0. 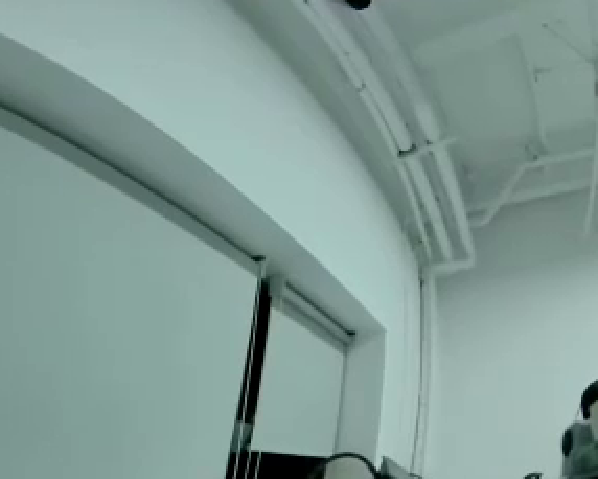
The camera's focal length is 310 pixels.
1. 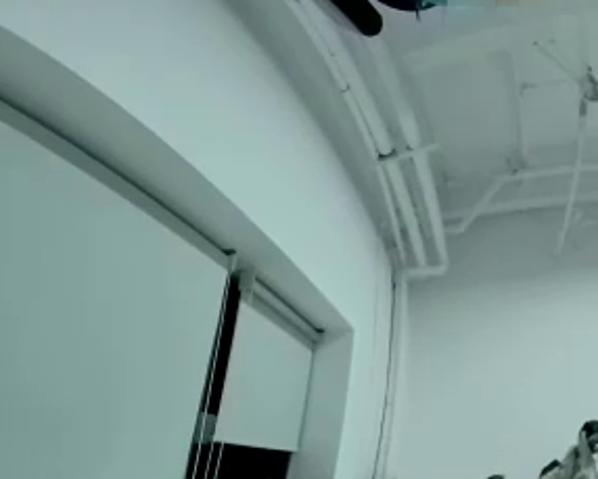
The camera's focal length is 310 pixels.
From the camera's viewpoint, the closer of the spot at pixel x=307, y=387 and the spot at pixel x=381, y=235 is the spot at pixel x=307, y=387.
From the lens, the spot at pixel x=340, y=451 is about 132.5 centimeters away.
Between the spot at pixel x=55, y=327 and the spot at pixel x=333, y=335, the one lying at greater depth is the spot at pixel x=333, y=335.
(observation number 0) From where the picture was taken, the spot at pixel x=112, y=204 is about 66.1 centimeters away.
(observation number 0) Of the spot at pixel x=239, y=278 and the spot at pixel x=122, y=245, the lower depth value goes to the spot at pixel x=122, y=245.
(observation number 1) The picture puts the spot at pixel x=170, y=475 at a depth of 63.1 centimeters.
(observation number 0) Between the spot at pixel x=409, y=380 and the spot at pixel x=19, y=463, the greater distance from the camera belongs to the spot at pixel x=409, y=380.
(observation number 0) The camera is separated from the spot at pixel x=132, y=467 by 48.8 centimeters.
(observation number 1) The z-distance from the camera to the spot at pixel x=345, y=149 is 209.2 centimeters.
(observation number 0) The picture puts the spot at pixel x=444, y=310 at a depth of 288.3 centimeters.
